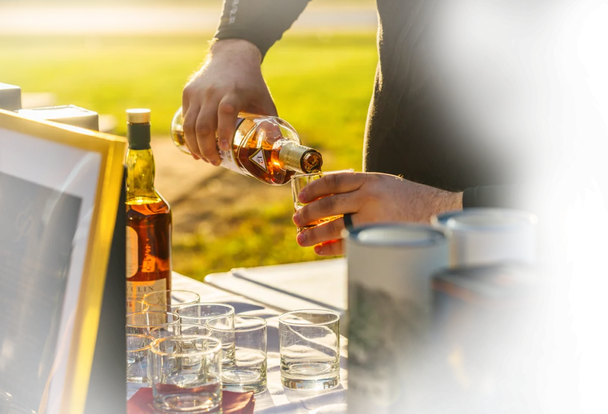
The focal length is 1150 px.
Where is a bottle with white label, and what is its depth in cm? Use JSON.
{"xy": [145, 216], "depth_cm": 140.7}
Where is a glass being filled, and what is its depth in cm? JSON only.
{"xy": [303, 183], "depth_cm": 141.2}
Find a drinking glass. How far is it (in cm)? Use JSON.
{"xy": [309, 350], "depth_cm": 132.6}
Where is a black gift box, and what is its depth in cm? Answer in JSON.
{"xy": [65, 115], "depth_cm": 136.2}
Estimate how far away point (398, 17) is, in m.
1.735
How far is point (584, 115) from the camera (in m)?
1.609
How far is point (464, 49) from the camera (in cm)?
164.7
